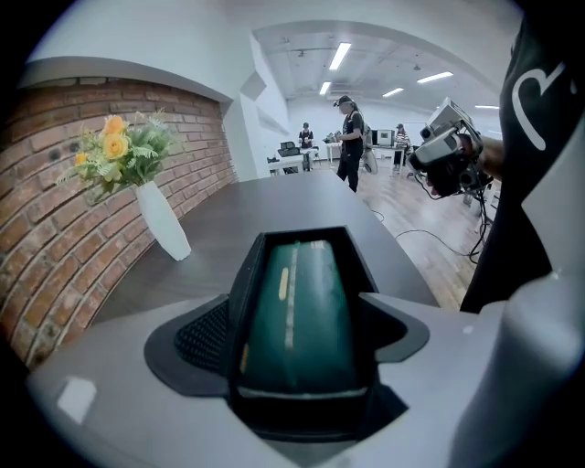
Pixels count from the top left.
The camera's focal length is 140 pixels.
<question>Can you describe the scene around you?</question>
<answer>I'm looking along a dark grey table in a bright, white-ceilinged room, with a dark green object held in a black frame right in front of me. Flowers stand on the table to the left, and someone in dark clothing is close by on the right, next to a hand-held device. Further back, a few people stand near desks and equipment on a wood-look floor.</answer>
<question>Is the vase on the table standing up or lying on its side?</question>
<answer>The vase is standing upright.</answer>
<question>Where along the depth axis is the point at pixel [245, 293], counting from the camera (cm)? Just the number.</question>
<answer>11.8</answer>
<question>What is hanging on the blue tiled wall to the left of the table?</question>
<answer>That wall is reddish-brown brick, not blue tile.</answer>
